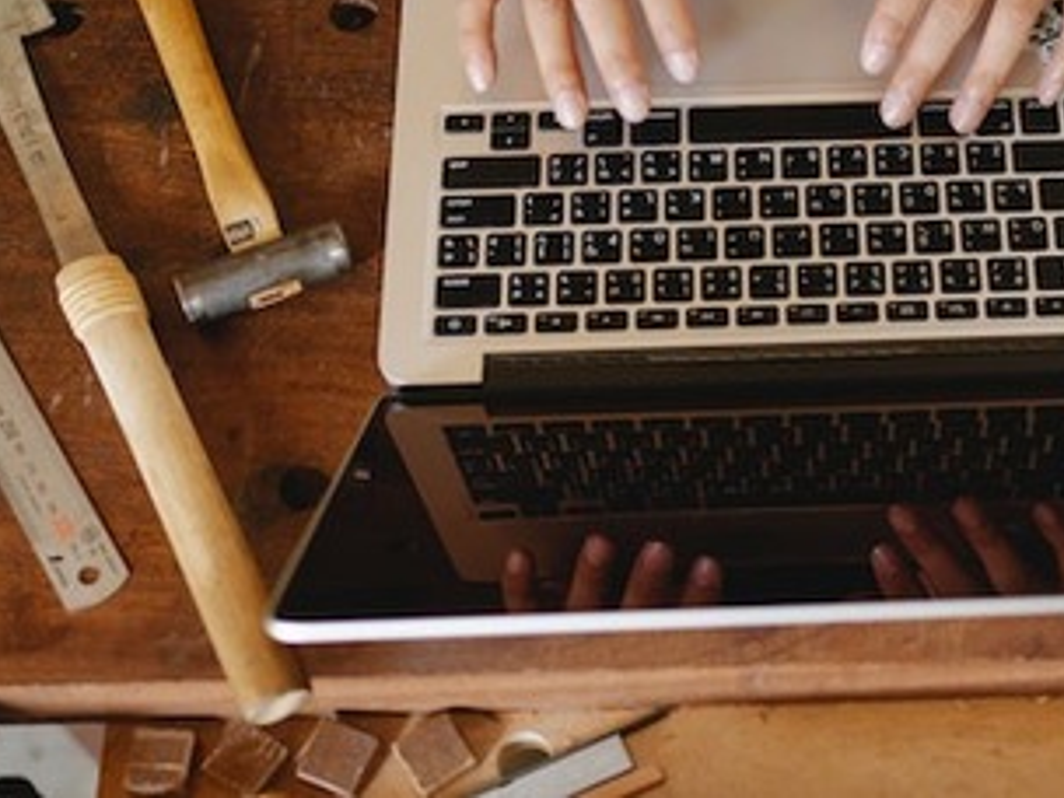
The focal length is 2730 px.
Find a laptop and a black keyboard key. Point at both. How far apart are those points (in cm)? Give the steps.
Laptop: at (775, 341), depth ≈ 110.4 cm
Black keyboard key: at (785, 124), depth ≈ 114.7 cm
Offset in the image plane ≈ 9.0 cm
Depth offset = 114.7 - 110.4 = 4.3 cm
Straight-line distance = √(offset in the image plane² + depth offset²) = √(9.0² + 4.3²) = 10.0 cm
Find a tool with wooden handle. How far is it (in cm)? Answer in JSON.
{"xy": [103, 299], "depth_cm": 108.5}
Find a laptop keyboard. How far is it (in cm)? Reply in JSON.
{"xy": [771, 218], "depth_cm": 112.4}
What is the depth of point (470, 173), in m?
1.133
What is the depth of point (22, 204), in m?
1.149
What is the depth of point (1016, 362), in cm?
110.2
